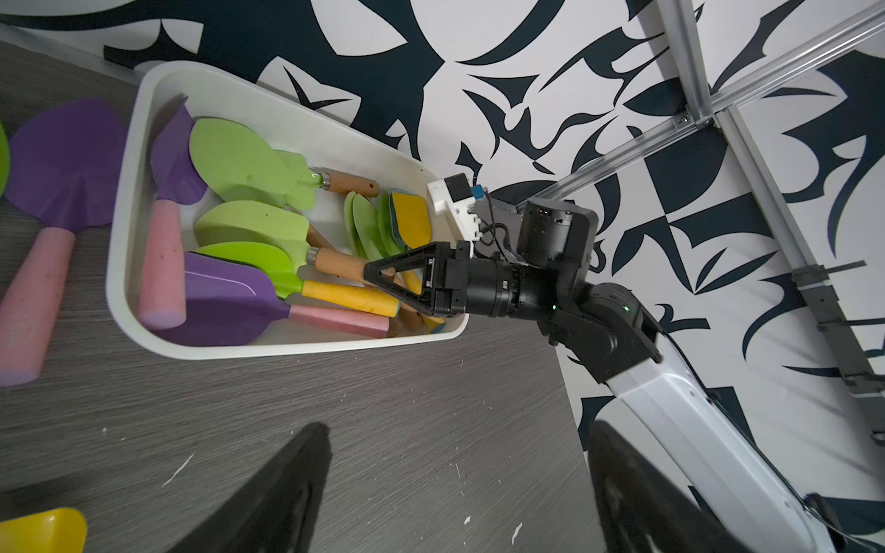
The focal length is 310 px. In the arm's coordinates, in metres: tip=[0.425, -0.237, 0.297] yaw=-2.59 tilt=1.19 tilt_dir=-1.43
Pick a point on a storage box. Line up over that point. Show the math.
Storage box: pixel (286, 348)
Going straight down, the gripper lands at: (221, 458)
Error right in the image ≈ 0.006 m
Error up in the image ≈ 0.073 m
Image right, in the arm's axes = (cos(yaw), sin(yaw)) = (cos(-2.59), sin(-2.59)) = (-0.852, -0.524)
Image up, in the arm's axes = (-sin(yaw), cos(yaw)) = (0.524, -0.852)
Move = error right * image right + error up * image up = 0.006 * (-0.852, -0.524) + 0.073 * (0.524, -0.852) = (0.033, -0.065) m
Target = tip + move = (0.425, -0.237) + (0.033, -0.065) = (0.458, -0.302) m
Distance to move = sqrt(0.033^2 + (-0.065)^2) = 0.073 m
Lined up before moving (within 0.02 m)? 0.073 >= 0.02, so no
